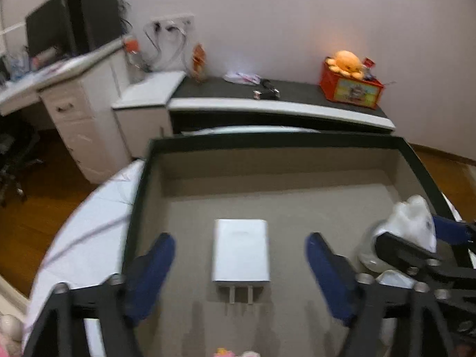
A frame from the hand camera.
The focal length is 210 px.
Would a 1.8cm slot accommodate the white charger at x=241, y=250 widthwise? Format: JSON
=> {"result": false}
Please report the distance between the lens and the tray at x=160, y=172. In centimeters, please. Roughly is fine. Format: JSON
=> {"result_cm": 19}
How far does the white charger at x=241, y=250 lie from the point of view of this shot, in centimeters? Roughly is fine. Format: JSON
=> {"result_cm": 14}
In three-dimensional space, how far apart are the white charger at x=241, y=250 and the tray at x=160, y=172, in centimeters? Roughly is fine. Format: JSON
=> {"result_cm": 11}
